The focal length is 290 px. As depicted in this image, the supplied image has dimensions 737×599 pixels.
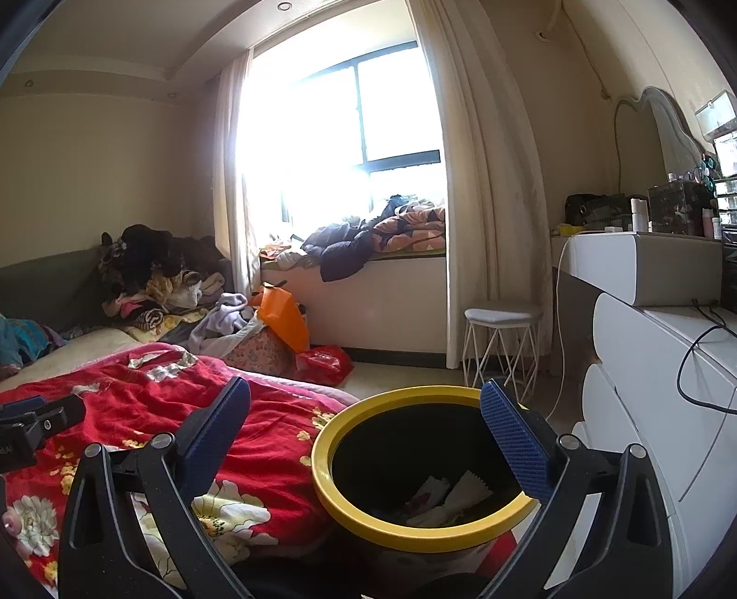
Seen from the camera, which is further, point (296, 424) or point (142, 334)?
point (142, 334)

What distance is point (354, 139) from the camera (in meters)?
2.255

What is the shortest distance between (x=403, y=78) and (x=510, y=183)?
1659 millimetres

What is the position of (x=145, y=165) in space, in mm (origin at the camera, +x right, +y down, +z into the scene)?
(-2120, -1283, 1850)

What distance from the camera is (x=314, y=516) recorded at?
23.5cm

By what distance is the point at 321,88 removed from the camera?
227.3cm

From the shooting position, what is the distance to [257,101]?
1.888 meters

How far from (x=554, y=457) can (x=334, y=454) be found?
28.9 centimetres

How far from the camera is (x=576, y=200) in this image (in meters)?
1.006

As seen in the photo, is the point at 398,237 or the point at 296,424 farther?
the point at 398,237

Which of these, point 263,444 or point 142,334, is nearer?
point 263,444

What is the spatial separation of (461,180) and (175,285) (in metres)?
1.792

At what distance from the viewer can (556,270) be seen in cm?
116.6

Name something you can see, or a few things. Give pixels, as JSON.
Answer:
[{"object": "white wire stool", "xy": [502, 341]}, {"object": "window seat", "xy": [375, 295]}]

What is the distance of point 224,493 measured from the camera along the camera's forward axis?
0.222 m

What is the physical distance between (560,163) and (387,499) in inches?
60.63

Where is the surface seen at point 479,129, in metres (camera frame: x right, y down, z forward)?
(0.549, -0.838, 1.141)

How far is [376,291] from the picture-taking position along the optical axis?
65.51 inches
